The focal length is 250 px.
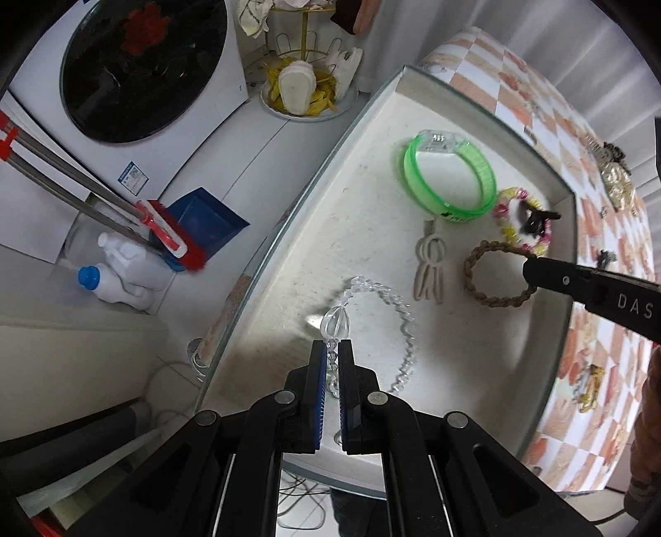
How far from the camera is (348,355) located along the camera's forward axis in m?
0.11

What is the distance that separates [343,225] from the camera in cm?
15.6

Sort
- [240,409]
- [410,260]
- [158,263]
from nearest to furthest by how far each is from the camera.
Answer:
[240,409] < [410,260] < [158,263]

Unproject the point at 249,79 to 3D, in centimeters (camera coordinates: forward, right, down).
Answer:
(81.9, -37.3, -90.5)

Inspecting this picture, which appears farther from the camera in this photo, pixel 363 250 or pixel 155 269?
pixel 155 269

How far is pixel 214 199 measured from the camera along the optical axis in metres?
0.72

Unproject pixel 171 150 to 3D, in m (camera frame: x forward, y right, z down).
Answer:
(0.594, -0.503, -0.407)

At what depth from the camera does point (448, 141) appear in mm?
159

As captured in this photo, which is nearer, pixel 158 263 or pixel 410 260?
pixel 410 260

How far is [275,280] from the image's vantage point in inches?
5.77

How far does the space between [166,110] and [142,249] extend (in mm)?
390

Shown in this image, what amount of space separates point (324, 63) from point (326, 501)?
5.008 feet

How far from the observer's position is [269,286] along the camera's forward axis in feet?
0.47

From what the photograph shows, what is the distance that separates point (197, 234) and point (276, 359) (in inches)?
27.30

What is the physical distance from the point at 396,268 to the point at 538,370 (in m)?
0.14

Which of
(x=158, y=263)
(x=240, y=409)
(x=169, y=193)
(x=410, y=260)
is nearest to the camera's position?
(x=240, y=409)

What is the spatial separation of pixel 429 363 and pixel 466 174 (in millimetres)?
148

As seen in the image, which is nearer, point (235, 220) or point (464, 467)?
point (464, 467)

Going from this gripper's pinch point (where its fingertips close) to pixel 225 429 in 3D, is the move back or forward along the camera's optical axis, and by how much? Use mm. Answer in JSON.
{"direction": "back", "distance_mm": 65}

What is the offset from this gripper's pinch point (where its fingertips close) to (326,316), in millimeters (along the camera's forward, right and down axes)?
(7, -3, -16)

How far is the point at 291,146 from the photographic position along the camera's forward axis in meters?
0.80

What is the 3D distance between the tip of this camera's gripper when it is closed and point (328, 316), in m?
0.02

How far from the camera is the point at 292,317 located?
0.474 ft

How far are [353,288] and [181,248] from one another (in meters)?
0.53

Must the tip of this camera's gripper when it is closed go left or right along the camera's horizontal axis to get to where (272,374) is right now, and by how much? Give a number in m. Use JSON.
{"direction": "left", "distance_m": 0.035}

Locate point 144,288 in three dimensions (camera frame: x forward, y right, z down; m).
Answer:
(0.587, -0.543, 0.017)

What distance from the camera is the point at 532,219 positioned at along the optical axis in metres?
0.17
